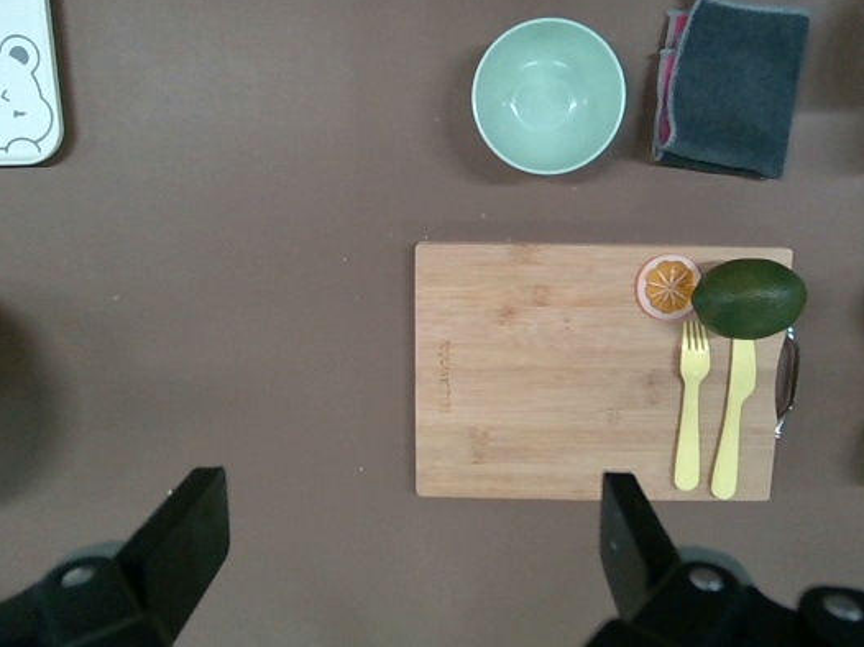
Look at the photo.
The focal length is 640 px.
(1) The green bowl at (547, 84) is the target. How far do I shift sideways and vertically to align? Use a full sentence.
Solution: To center the green bowl on the tool axis, the gripper moves 3.4 inches to the right and 6.3 inches up.
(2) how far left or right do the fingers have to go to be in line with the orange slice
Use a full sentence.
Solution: Measured sideways from the fingers, the position of the orange slice is 7.6 inches to the right.
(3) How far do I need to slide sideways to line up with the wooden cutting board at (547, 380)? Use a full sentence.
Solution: Centering the tool tip on the wooden cutting board calls for a sideways translation of 3.6 inches to the right.
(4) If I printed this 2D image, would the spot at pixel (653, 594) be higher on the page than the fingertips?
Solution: No.
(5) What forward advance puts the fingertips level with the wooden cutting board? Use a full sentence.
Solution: Looking down the gripper's axis, the fingertips are behind the wooden cutting board by 15.7 inches.
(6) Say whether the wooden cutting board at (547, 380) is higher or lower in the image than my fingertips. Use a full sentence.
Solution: In the image, the wooden cutting board at (547, 380) appears higher than the fingertips.
